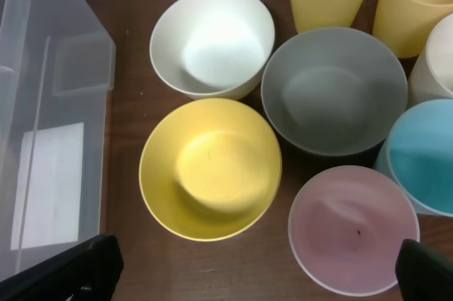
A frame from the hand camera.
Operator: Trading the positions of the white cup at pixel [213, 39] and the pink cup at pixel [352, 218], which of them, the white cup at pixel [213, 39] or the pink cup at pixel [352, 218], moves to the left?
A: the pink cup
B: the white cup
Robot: A
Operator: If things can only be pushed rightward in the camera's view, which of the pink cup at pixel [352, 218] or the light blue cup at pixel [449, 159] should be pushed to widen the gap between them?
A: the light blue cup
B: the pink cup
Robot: A
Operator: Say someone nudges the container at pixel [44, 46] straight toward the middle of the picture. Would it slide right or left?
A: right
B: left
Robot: A
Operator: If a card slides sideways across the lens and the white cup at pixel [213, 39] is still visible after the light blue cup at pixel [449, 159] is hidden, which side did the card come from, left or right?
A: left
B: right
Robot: B
